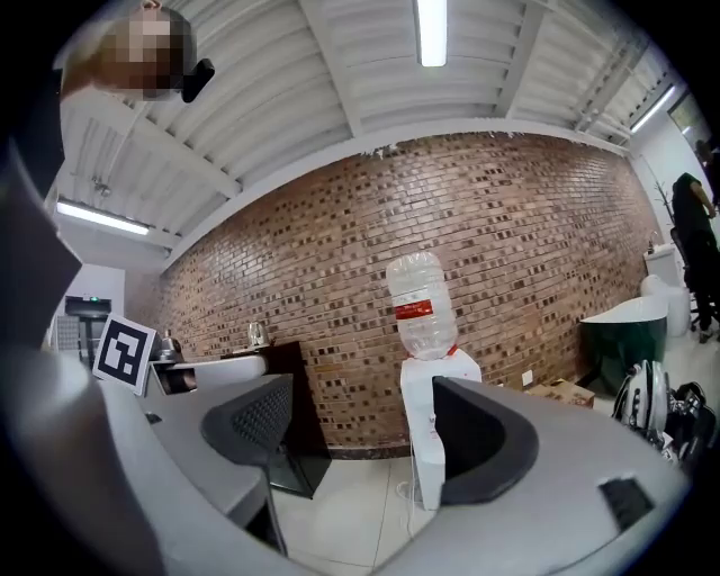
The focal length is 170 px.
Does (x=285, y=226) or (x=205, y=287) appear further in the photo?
(x=205, y=287)

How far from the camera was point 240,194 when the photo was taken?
148.4 cm

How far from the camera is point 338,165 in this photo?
1.265 meters

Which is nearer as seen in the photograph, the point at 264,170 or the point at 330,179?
the point at 330,179

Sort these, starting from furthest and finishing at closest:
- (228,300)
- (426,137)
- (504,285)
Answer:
1. (228,300)
2. (426,137)
3. (504,285)

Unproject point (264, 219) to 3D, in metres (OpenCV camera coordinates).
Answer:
(-0.898, -0.659, 1.363)

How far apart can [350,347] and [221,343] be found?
1368 mm

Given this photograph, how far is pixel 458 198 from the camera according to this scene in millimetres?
1051

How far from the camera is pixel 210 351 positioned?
140.8 centimetres

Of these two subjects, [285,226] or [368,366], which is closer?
[368,366]

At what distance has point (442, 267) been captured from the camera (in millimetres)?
1045

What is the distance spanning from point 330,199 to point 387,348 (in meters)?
1.189

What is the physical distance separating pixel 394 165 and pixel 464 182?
1.825 ft

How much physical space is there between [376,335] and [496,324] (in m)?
0.806

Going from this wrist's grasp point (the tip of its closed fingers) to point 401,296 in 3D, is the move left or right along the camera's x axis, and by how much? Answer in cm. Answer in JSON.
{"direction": "right", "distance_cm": 15.6}

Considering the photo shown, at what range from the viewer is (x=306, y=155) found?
4.935ft

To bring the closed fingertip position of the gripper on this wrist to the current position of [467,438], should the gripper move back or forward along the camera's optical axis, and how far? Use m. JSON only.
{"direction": "back", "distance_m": 0.054}

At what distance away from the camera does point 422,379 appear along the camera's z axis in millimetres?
560

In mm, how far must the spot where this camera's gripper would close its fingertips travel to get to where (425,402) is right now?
610

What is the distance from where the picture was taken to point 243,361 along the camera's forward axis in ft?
0.678

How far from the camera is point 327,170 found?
1.280 metres

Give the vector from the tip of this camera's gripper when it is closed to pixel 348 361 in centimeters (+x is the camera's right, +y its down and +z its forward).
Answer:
(-9.7, 42.3, 100.9)

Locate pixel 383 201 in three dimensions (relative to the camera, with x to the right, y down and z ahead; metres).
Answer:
(0.144, -0.660, 1.157)

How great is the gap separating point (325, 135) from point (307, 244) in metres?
1.201

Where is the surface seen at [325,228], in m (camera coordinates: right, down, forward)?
(-0.284, -0.477, 1.227)

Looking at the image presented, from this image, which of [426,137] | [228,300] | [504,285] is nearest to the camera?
[504,285]

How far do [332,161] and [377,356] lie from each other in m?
1.631
